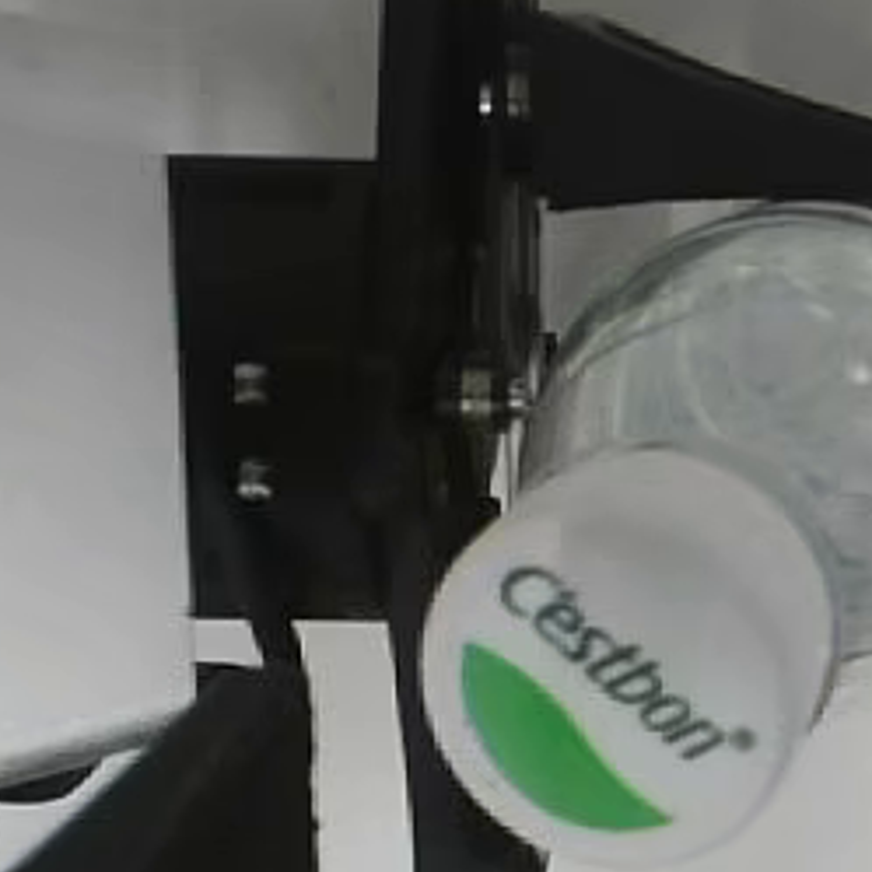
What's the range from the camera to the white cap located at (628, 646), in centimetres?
13 cm
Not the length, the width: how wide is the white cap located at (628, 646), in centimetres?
3 cm
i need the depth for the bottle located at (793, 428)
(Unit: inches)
7 in
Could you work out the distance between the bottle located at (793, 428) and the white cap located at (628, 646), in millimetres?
50 mm
